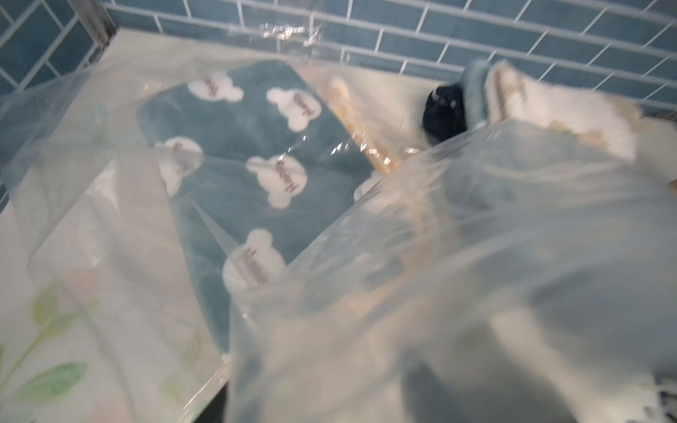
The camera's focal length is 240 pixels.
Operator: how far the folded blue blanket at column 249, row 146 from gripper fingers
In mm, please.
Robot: Approximately 273 mm
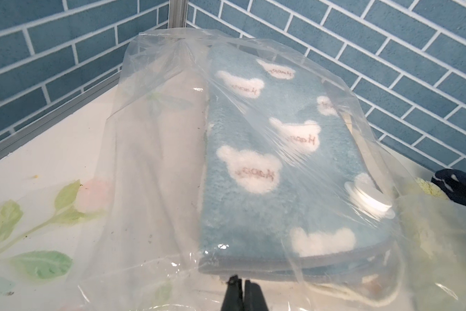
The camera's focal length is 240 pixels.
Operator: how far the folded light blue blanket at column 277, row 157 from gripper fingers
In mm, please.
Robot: Approximately 187 mm
